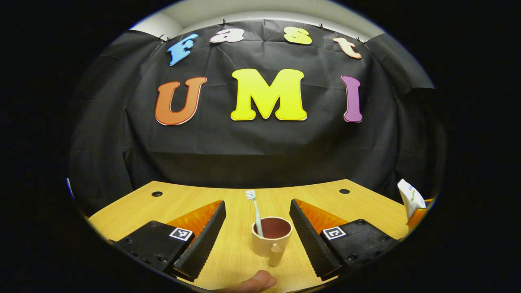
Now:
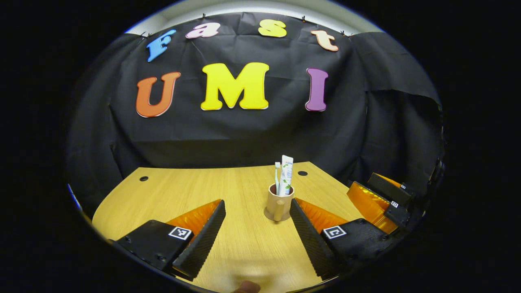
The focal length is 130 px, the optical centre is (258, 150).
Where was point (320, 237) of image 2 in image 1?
on the gripper
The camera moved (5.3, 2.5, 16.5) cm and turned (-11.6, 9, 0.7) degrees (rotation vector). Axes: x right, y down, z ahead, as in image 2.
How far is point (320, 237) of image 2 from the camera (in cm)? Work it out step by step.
Same point in image 1: it moves with the camera, so can't triangulate
Estimated depth ≈ 6.2 cm
